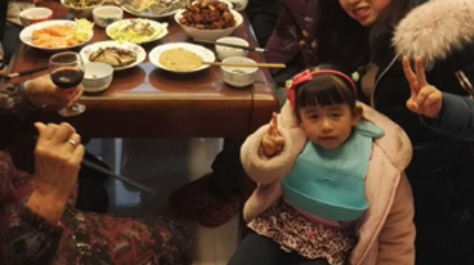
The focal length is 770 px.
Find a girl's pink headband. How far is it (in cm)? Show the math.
Pixel: (310, 78)
Edge pixels: (289, 86), (348, 77)
Size in pixels = √((348 - 289)² + (86 - 77)²) = 60 px
Actual size ≈ 15.4 cm
Depth = focal length × actual size / size in pixels = 770 × 15.4 / 60 = 197.6 cm
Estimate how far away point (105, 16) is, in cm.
241.5
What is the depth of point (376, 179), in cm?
191.2
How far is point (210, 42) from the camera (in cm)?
228.0
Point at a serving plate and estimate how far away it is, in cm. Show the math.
Pixel: (49, 23)
Edge pixels: (19, 34), (92, 34)
Size in pixels = 92 - 19 = 73 px
Actual size ≈ 21.8 cm
Depth = focal length × actual size / size in pixels = 770 × 21.8 / 73 = 229.9 cm
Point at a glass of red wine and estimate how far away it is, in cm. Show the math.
Pixel: (68, 77)
Edge pixels: (63, 52), (72, 115)
Size in pixels = √((72 - 63)² + (115 - 52)²) = 64 px
Actual size ≈ 15.5 cm
Depth = focal length × actual size / size in pixels = 770 × 15.5 / 64 = 186.5 cm
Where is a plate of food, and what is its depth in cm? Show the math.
Pixel: (57, 34)
Edge pixels: (19, 37), (92, 31)
Size in pixels = √((92 - 19)² + (37 - 31)²) = 73 px
Actual size ≈ 22.0 cm
Depth = focal length × actual size / size in pixels = 770 × 22.0 / 73 = 232.1 cm
